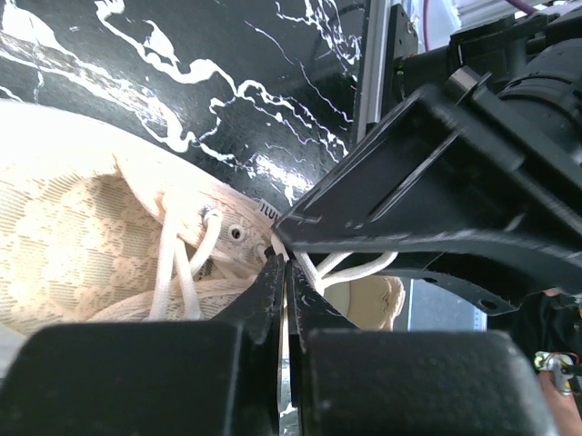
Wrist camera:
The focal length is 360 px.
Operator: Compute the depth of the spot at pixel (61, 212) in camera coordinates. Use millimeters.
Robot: 119 mm.
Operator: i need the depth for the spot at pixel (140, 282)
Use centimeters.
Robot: 14.3 cm.
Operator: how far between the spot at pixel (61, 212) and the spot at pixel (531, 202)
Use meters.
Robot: 0.167 m.
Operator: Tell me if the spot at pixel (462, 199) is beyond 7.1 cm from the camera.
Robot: Yes.
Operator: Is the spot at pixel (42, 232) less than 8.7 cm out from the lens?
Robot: No.
